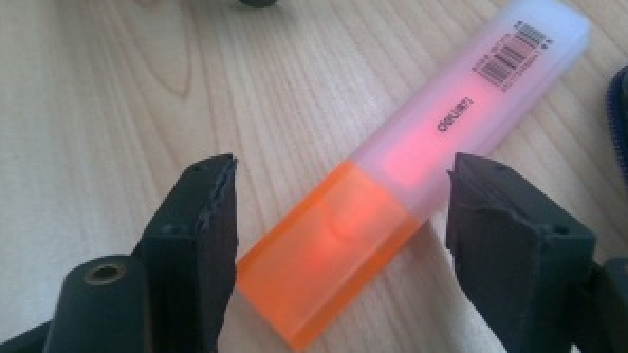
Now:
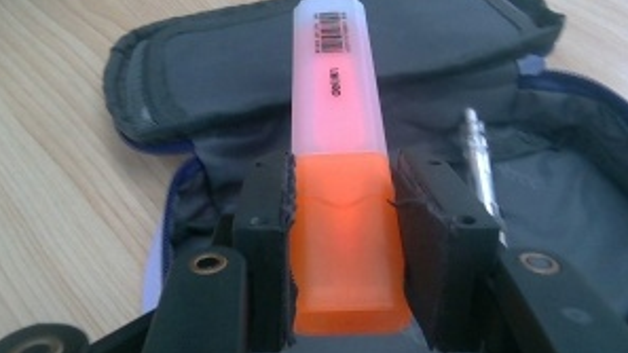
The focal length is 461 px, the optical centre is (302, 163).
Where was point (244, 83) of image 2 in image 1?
out of view
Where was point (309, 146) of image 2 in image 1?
moved
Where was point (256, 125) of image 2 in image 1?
out of view
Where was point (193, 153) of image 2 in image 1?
out of view
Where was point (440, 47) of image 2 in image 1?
out of view
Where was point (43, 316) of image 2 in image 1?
out of view
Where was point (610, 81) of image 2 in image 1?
out of view
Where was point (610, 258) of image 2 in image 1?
out of view
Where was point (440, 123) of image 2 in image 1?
out of view
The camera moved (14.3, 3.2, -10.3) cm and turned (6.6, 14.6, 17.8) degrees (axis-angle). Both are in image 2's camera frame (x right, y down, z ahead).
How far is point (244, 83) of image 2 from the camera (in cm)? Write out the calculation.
Match in image 1: out of view, so can't triangulate
Estimated depth ≈ 20.8 cm
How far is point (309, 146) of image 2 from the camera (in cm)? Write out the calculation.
Match in image 1: it moved, so can't triangulate
Estimated depth ≈ 11.3 cm
